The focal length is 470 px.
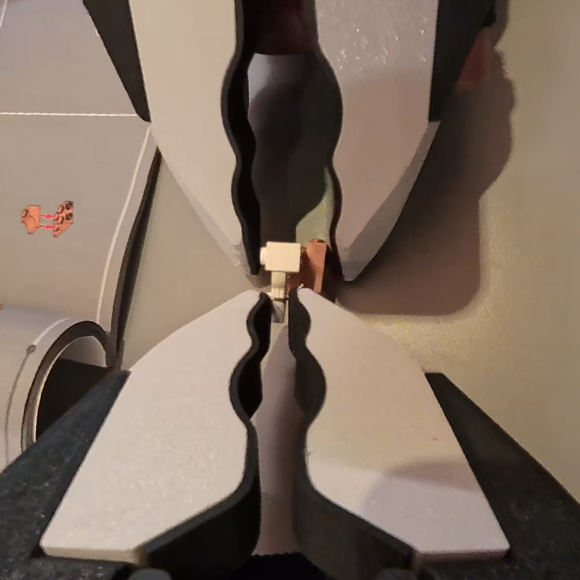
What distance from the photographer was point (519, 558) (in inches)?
2.34

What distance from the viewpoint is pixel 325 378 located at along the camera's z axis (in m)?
0.092

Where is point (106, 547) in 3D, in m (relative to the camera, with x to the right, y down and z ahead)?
(-0.025, 0.035, 0.059)

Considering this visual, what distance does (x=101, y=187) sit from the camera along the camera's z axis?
0.635ft

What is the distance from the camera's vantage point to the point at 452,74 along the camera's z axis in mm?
112

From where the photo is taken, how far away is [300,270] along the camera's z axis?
0.150m

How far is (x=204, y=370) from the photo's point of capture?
0.093 m

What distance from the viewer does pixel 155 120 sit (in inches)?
5.11

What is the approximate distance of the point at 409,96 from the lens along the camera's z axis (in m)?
0.116

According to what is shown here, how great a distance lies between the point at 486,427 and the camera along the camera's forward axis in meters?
0.081

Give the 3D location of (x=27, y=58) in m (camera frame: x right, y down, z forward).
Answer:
(-0.122, -0.105, 0.226)
